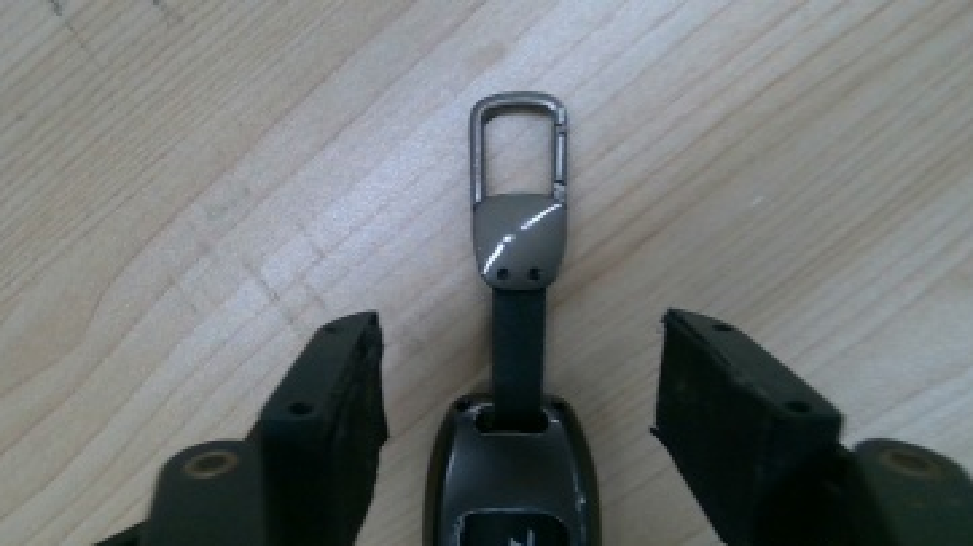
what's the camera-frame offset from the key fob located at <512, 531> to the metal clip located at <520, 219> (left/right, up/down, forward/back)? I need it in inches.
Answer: right 0.1; up 2.7; back 0.1
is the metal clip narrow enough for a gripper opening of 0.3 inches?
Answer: no
